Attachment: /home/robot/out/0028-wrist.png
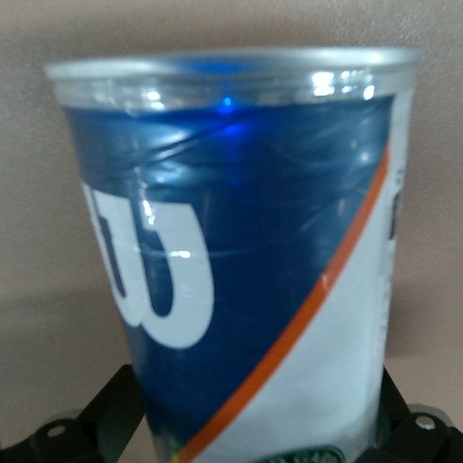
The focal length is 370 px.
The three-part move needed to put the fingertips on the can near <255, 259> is 0 inches to the right, 2 inches up and 3 inches back.
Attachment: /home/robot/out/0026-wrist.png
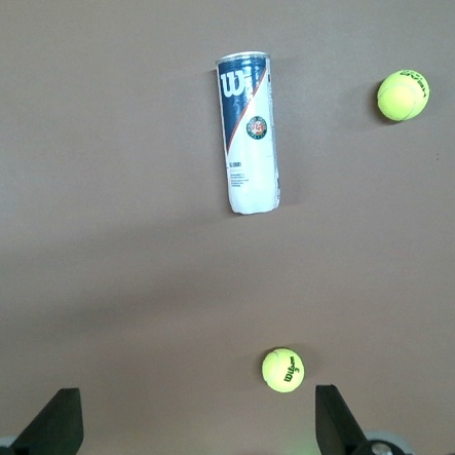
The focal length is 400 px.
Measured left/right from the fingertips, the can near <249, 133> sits 2 inches to the right.
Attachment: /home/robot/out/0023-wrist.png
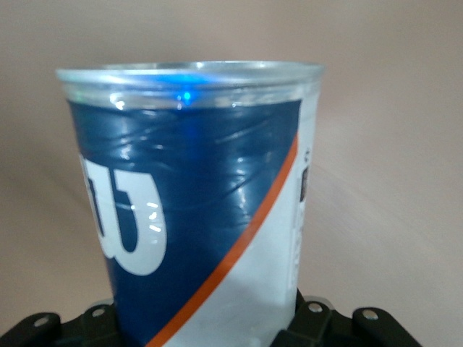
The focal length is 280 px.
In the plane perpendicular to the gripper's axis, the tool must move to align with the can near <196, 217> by 0 inches to the left and 2 inches up.
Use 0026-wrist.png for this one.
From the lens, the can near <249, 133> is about 21 inches away.
